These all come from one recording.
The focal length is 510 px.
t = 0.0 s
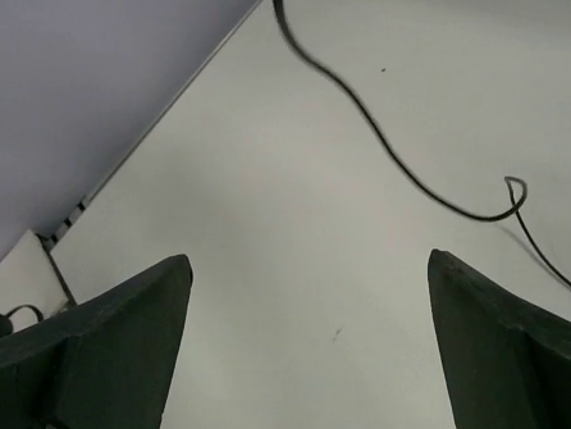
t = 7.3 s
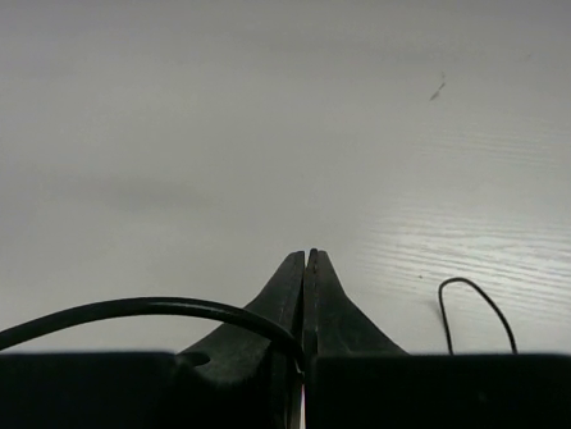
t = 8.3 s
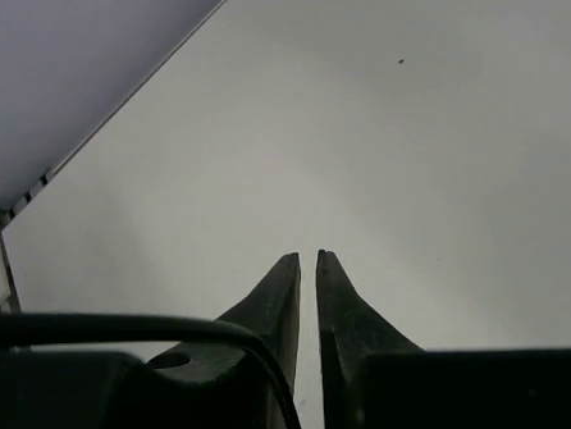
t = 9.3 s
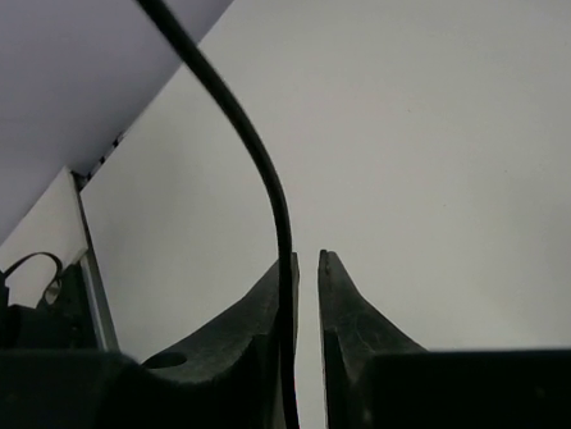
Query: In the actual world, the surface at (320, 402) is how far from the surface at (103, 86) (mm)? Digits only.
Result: 532
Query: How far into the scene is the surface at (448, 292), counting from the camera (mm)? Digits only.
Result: 270
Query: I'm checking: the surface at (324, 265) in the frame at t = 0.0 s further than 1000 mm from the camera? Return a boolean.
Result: false
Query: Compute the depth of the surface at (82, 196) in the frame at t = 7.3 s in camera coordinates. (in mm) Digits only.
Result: 416
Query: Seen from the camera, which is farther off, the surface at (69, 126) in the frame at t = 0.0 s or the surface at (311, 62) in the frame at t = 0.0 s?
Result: surface at (69, 126) in the frame at t = 0.0 s
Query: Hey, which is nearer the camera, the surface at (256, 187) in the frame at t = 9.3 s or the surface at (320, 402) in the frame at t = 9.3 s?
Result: surface at (320, 402) in the frame at t = 9.3 s
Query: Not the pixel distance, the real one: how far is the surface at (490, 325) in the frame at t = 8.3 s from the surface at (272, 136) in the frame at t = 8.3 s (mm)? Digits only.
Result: 252
